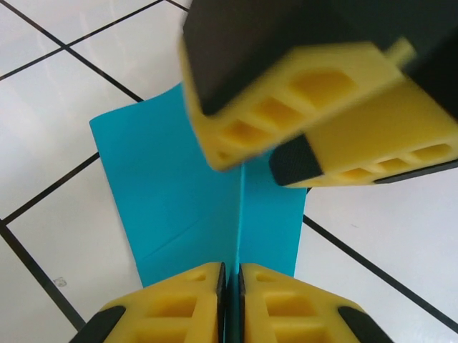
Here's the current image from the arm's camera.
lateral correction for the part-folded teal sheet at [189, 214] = Left.
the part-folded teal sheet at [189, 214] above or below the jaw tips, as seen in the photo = Above.
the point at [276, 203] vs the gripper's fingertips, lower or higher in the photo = Higher.
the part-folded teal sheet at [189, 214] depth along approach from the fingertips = 5 cm.
